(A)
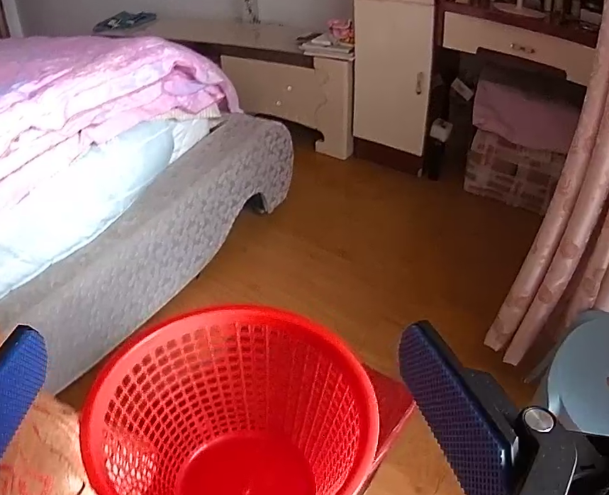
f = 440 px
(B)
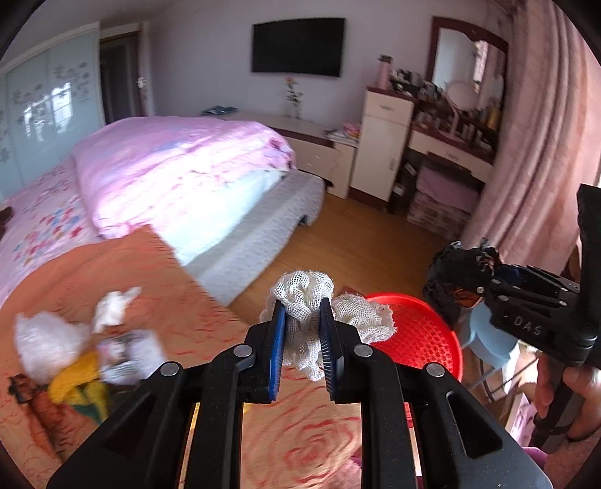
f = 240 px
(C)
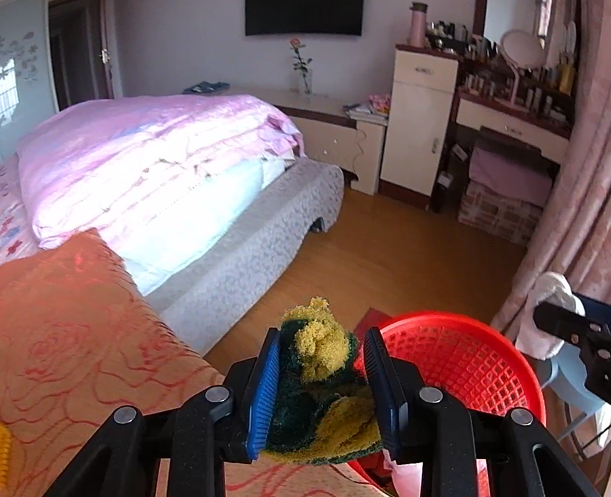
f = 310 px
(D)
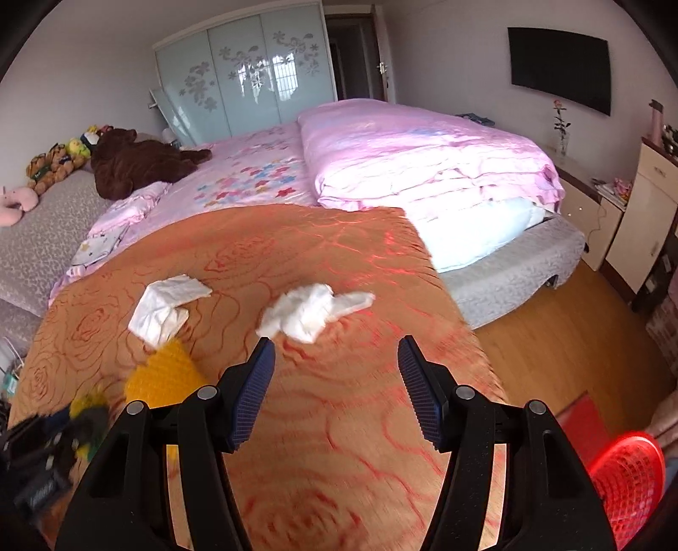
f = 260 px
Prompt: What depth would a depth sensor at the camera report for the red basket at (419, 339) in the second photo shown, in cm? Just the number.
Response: 34.5

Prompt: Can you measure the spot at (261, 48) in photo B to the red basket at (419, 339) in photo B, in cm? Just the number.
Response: 236.5

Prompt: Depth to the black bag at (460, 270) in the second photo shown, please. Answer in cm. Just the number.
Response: 16.1

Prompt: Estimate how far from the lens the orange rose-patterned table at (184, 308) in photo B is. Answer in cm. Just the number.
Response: 24.9

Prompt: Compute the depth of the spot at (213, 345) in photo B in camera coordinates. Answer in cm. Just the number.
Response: 21.9

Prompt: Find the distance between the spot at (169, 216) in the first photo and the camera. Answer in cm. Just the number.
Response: 96.6

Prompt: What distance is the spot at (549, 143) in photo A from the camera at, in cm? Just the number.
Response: 125.9

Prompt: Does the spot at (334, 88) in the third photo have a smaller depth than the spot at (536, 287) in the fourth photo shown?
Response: No

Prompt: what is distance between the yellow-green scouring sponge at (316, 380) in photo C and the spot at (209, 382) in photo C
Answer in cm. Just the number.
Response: 12.4

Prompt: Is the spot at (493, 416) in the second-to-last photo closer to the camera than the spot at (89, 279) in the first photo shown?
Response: Yes

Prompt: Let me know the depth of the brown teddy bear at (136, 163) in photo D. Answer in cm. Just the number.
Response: 100.4

